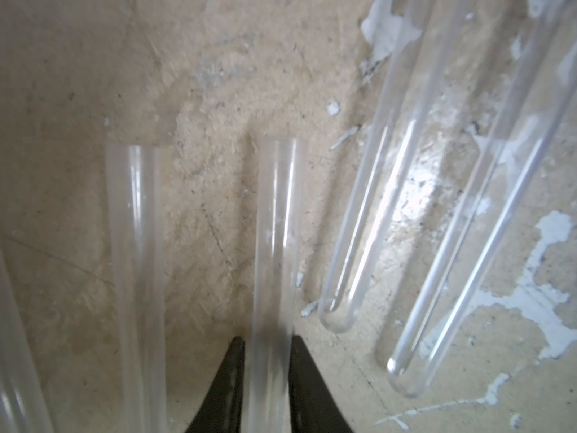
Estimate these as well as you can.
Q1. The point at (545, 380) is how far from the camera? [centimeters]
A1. 11.5 cm or so.

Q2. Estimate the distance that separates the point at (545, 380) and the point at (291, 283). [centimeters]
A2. That's roughly 11.9 cm.

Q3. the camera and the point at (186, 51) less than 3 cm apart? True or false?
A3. false

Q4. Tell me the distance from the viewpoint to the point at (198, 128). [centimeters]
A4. About 7.8 cm.

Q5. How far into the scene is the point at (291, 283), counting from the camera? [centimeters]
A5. About 9.2 cm from the camera.

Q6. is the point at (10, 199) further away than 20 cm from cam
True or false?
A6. false

